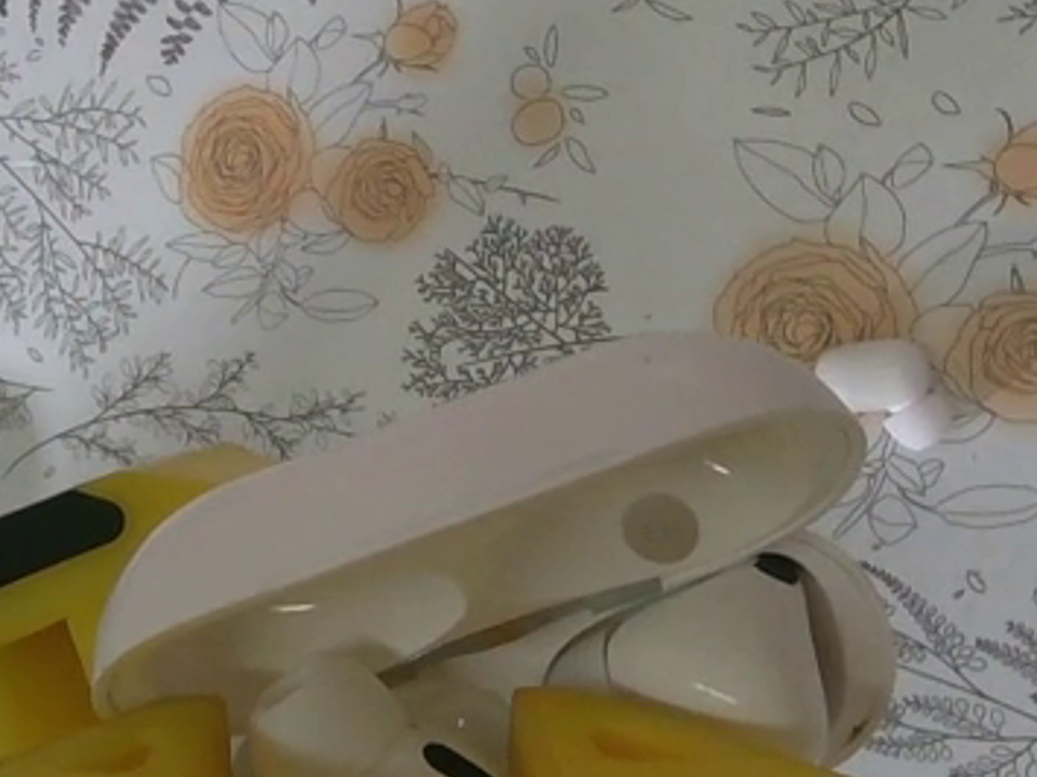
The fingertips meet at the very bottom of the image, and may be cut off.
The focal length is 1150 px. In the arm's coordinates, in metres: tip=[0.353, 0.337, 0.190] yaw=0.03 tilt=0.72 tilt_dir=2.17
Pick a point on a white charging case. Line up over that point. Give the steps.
White charging case: at (509, 462)
Spot straight below the gripper: (370, 749)
Offset right in the picture ≈ 0.017 m
Offset up in the picture ≈ 0.024 m
Picture right, in the arm's axes = (cos(yaw), sin(yaw)) = (cos(0.03), sin(0.03)) = (1.000, 0.030)
Picture up, in the arm's axes = (-sin(yaw), cos(yaw)) = (-0.030, 1.000)
Move = offset right × picture right + offset up × picture up = 0.017 × (1.000, 0.030) + 0.024 × (-0.030, 1.000) = (0.016, 0.025) m
New position = tip + move = (0.353, 0.337) + (0.016, 0.025) = (0.369, 0.362) m
Length of the move = √(0.016² + 0.025²) = 0.030 m
Lined up before the move (within 0.02 m)? 0.030 ≥ 0.02, so no
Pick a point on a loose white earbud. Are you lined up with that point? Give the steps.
Loose white earbud: at (883, 381)
Spot straight below the gripper: (370, 749)
Offset right in the picture ≈ 0.040 m
Offset up in the picture ≈ 0.041 m
Picture right, in the arm's axes = (cos(yaw), sin(yaw)) = (cos(0.03), sin(0.03)) = (1.000, 0.030)
Picture up, in the arm's axes = (-sin(yaw), cos(yaw)) = (-0.030, 1.000)
Move = offset right × picture right + offset up × picture up = 0.040 × (1.000, 0.030) + 0.041 × (-0.030, 1.000) = (0.039, 0.042) m
New position = tip + move = (0.353, 0.337) + (0.039, 0.042) = (0.392, 0.379) m
Length of the move = √(0.039² + 0.042²) = 0.057 m
Lined up (within 0.02 m)? 0.057 ≥ 0.02, so no
